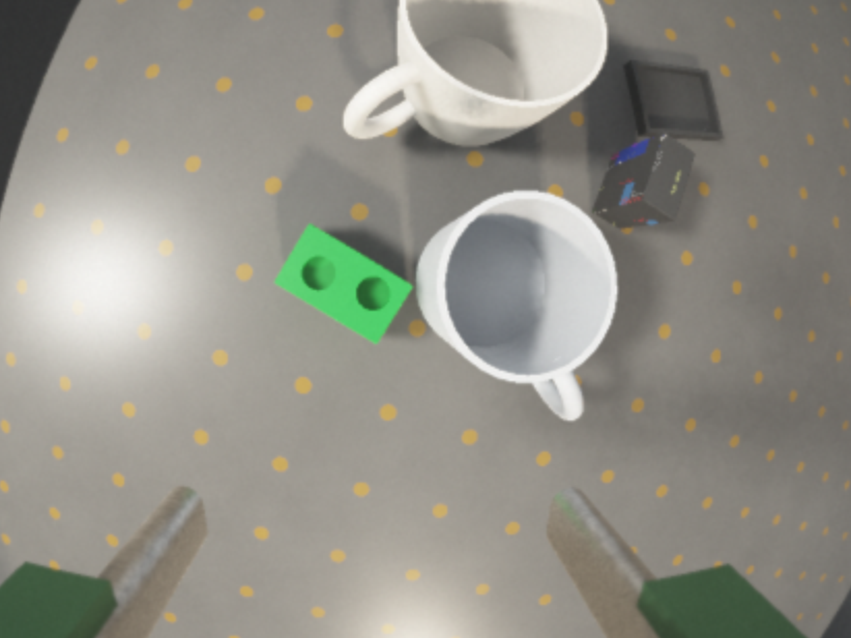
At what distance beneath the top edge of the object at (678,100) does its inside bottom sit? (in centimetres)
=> about 0.8 cm
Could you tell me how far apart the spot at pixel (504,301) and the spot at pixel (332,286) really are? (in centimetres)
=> about 10.1 cm
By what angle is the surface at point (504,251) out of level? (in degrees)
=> about 0 degrees
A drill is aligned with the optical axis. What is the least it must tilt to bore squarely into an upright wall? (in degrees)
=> about 82 degrees
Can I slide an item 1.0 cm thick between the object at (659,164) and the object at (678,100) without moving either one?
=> yes
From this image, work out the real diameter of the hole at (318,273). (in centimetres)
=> about 1.7 cm
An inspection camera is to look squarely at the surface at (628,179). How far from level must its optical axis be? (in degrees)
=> about 0 degrees
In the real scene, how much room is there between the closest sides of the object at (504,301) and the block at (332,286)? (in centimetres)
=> about 0.5 cm
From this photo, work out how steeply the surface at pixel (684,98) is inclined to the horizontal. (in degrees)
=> about 0 degrees
